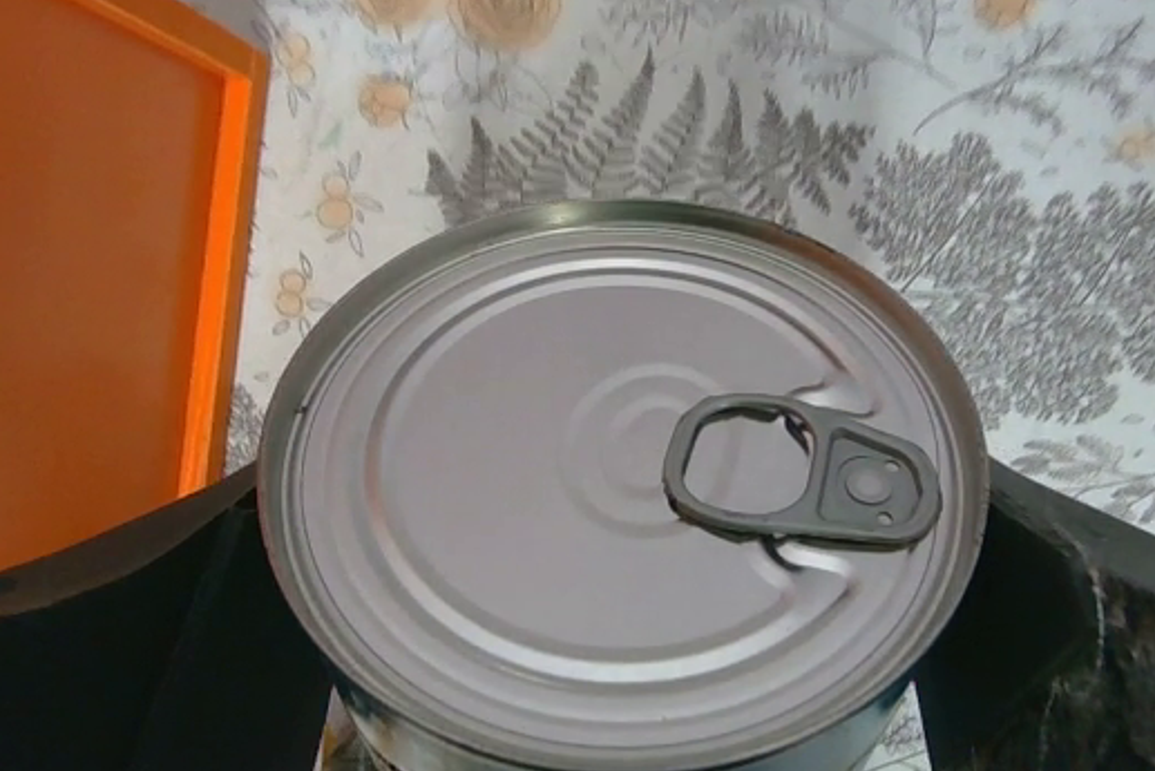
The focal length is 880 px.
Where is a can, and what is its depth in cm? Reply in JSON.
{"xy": [626, 472], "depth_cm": 9.6}
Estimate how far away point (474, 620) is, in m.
0.086
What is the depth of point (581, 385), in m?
0.104
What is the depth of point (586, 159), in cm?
31.1
